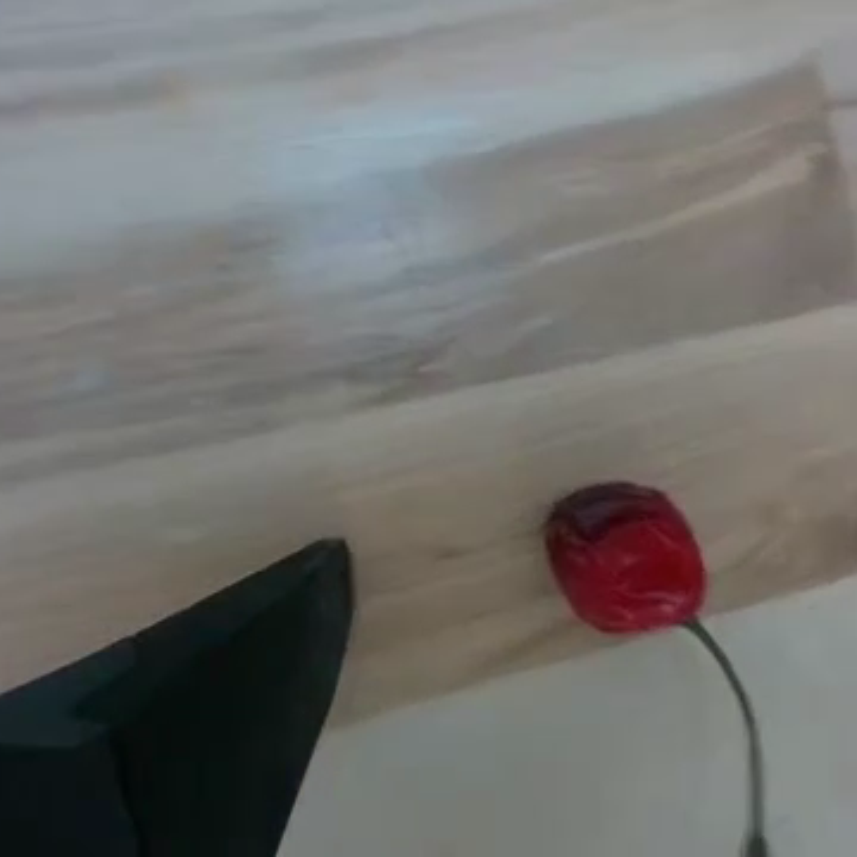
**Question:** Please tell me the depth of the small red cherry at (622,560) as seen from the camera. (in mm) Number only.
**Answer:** 104

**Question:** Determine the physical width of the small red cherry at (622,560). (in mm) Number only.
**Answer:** 20

